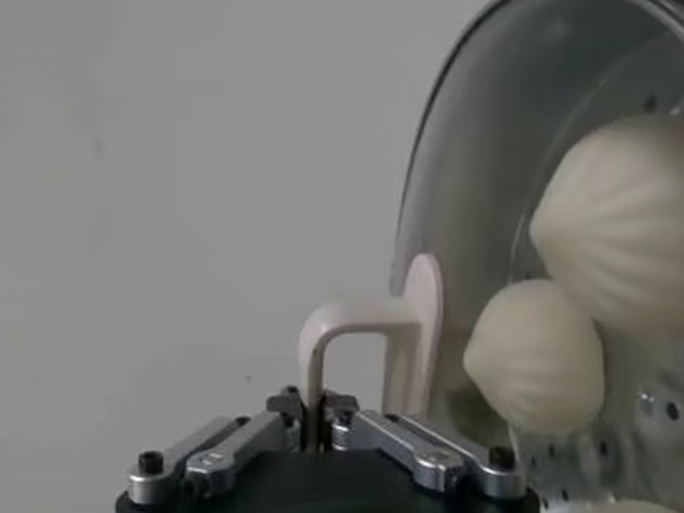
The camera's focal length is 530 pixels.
less depth (pixel 84,303 vs the steamed baozi at 647,217): The steamed baozi at 647,217.
dist the steamed baozi at 647,217 to pixel 84,303: 46.8 centimeters.
depth reading for pixel 37,84: 46.1 centimeters.
range pixel 211,254 to pixel 388,116: 21.1 centimeters.
estimated depth of pixel 388,116: 50.6 centimeters.
pixel 185,322 camera distance: 50.1 centimeters.
distance from pixel 329,37 to pixel 37,84: 27.1 centimeters.
pixel 211,254 camera distance: 49.7 centimeters.
